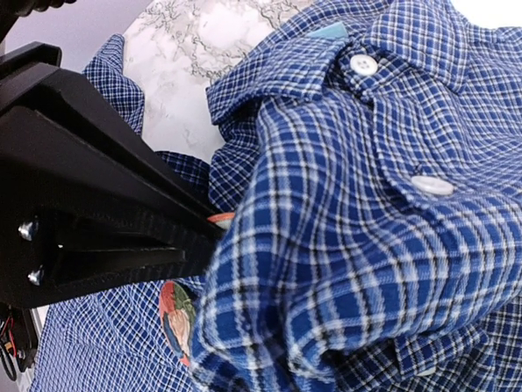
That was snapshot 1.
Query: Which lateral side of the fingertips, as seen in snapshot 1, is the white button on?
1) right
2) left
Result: 1
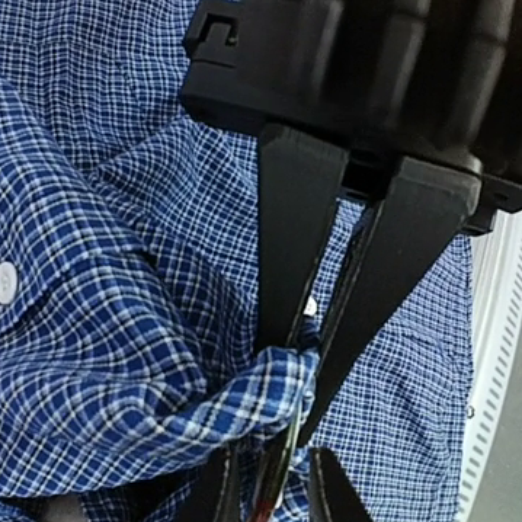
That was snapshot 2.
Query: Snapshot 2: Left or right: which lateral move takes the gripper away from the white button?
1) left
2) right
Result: 2
